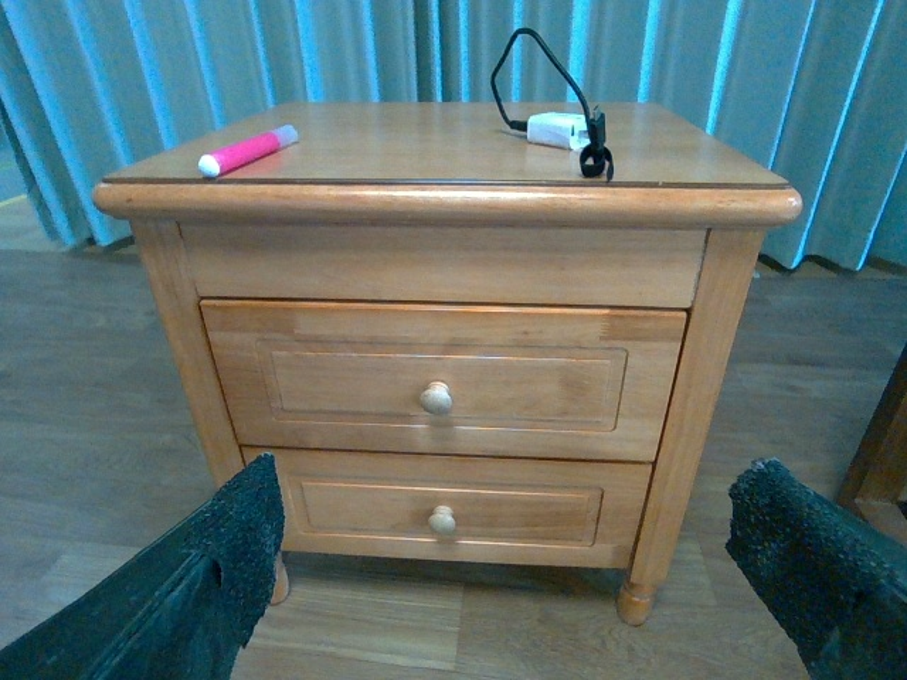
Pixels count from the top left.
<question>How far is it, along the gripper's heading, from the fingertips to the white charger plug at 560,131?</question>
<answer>407mm</answer>
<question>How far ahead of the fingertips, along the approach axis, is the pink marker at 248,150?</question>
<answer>365mm</answer>
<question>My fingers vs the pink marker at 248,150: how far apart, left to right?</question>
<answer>Left by 165mm</answer>
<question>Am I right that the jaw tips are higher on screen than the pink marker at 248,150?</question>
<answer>No</answer>
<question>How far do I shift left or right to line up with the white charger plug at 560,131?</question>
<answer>Right by 76mm</answer>
